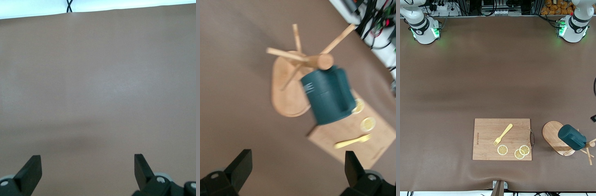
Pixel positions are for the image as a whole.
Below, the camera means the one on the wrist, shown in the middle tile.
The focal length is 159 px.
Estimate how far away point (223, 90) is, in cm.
47.8
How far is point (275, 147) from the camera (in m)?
0.564
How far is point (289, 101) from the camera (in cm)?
53.1
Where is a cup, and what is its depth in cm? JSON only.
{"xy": [329, 96], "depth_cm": 27.1}
